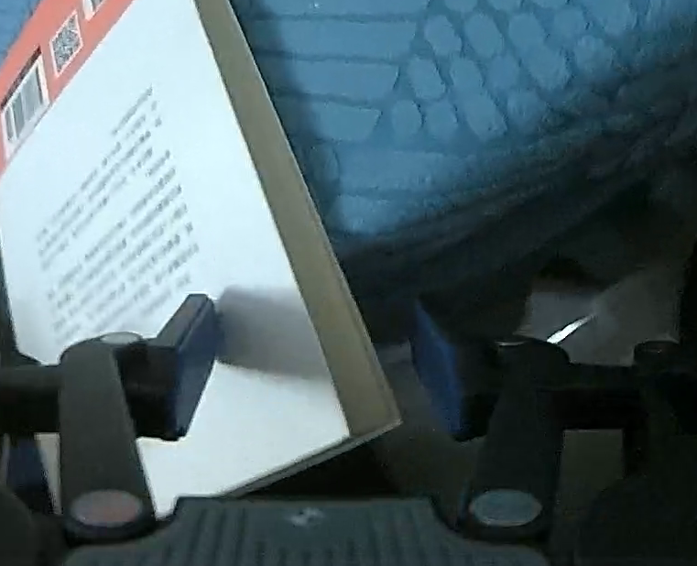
Operator: So how far away from us is the point at (76,370) in this picture in inches? Just the number.
Robot: 3.5
Operator: Tell me how far into the scene the point at (107,86) sits, measured from the camera. In inches, please. Just the number.
Robot: 8.6
Operator: Less than 3.4in between the lens and the point at (238,255)?
Robot: no
Operator: The point at (30,331) — depth in inches? Just the number.
Robot: 9.6
Operator: Need to know how much deeper the point at (7,253) is than the point at (251,64). In inches, please. Just the number.
Robot: 2.8
Operator: Has the point at (26,310) got more than 4.3in of space between it and the camera?
Robot: yes
Operator: How far from the point at (76,370) is the point at (30,331) in inches? Just the number.
Robot: 6.9
